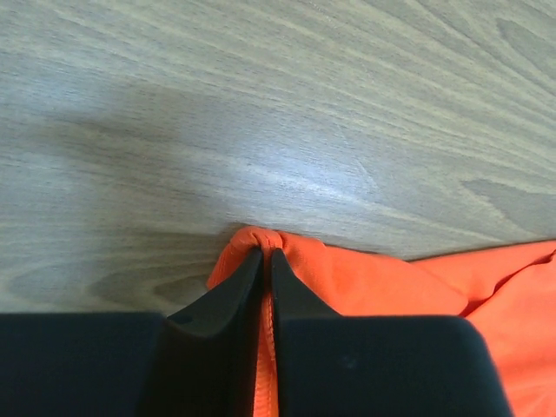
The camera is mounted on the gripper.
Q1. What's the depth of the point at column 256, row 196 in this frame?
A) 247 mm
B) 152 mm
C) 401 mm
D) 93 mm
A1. B

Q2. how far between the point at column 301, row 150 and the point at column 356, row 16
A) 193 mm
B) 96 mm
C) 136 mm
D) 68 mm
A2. D

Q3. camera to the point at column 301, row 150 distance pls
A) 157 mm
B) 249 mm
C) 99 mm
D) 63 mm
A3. A

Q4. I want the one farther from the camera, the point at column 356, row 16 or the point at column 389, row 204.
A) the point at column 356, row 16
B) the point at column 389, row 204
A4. B

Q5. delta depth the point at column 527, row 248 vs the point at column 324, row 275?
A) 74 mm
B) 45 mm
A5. A

